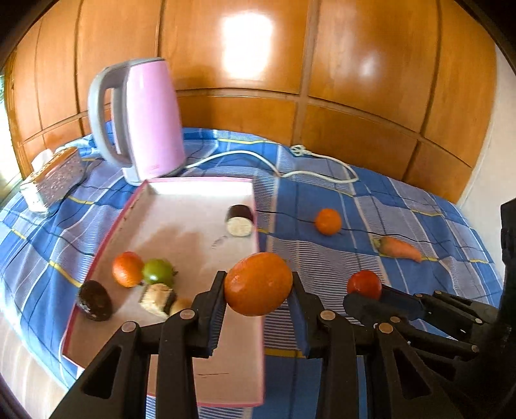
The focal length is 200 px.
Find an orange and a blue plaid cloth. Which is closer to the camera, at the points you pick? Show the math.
Orange: at (257, 285), depth ≈ 9.4 cm
Blue plaid cloth: at (377, 210), depth ≈ 34.8 cm
Depths: 9.4 < 34.8
Closer: orange
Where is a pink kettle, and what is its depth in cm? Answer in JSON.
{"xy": [149, 146], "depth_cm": 29.1}
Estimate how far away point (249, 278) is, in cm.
9.5
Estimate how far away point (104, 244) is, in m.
0.191
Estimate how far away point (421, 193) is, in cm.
44.7
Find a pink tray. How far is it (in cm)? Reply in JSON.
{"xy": [173, 219], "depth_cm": 27.0}
